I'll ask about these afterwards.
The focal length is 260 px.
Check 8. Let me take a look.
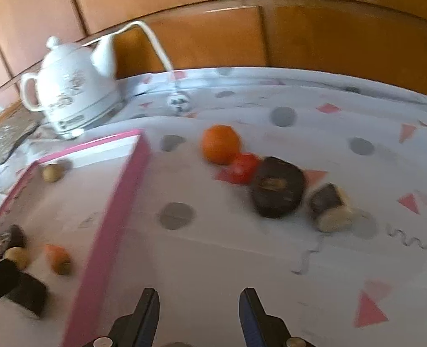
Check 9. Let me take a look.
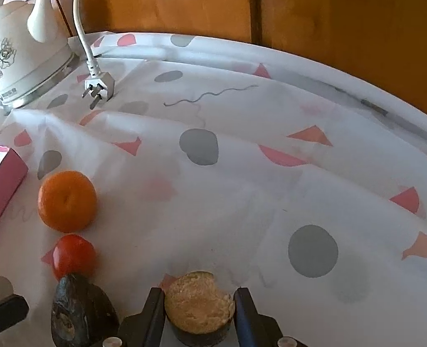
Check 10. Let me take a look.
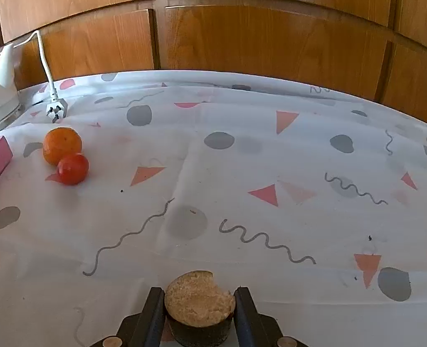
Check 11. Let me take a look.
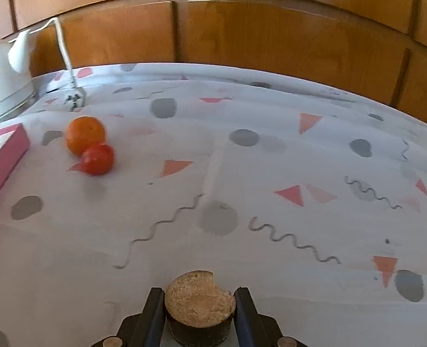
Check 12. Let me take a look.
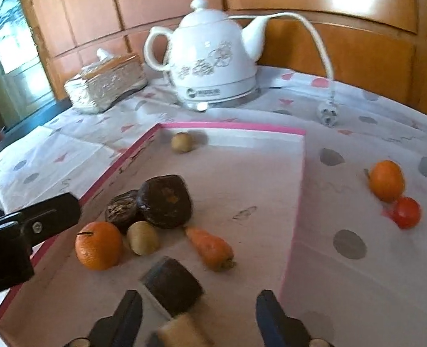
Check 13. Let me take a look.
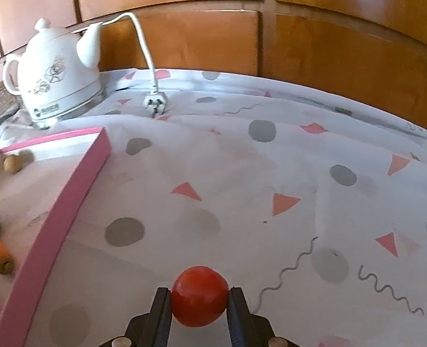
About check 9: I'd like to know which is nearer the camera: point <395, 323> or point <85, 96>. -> Point <395, 323>.
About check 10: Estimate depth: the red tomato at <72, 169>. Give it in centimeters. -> 19.2 centimetres.
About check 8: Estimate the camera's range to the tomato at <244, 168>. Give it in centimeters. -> 22.3 centimetres.
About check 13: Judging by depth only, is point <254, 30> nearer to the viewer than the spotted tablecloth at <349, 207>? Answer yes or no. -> No.
